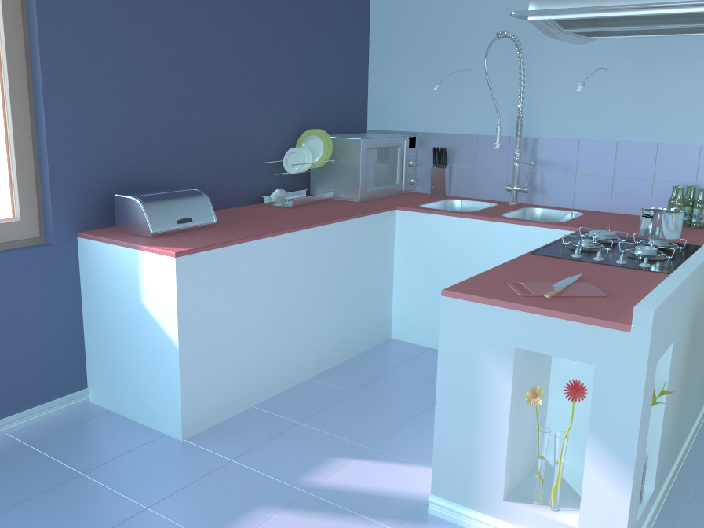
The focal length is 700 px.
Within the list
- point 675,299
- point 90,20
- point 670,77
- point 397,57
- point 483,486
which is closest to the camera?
point 675,299

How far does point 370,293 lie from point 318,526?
1.65 meters

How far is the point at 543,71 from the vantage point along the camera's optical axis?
378 cm

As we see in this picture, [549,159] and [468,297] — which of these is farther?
[549,159]

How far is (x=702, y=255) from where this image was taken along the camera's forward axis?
243cm

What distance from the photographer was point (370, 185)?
3944mm

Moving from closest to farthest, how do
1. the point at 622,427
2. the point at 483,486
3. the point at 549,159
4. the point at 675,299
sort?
the point at 622,427, the point at 675,299, the point at 483,486, the point at 549,159

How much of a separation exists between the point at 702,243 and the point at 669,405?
997 millimetres

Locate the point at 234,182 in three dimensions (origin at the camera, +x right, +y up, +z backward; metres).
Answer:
(-0.61, 0.42, -3.57)

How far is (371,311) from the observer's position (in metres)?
3.72

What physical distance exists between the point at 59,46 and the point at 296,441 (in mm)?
1787

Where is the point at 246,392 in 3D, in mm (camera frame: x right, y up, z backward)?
(-451, -550, -2977)

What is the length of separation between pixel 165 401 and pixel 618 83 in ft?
8.82

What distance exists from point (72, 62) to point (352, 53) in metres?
1.94

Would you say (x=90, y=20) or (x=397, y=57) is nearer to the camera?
(x=90, y=20)

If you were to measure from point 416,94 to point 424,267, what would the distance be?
1169 mm

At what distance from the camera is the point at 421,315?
3.79 meters

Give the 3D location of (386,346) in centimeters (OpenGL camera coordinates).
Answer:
(19, -45, -381)

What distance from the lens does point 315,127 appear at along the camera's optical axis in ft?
13.3

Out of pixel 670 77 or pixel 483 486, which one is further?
pixel 670 77

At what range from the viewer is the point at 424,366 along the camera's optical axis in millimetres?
3526

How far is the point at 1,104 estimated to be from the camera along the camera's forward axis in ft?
8.58

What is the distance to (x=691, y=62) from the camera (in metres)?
3.37
